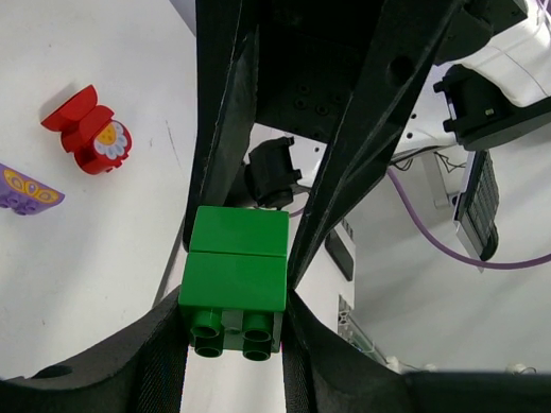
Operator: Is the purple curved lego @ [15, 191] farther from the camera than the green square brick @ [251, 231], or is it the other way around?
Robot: The purple curved lego
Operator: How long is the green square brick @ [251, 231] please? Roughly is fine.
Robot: 31 mm
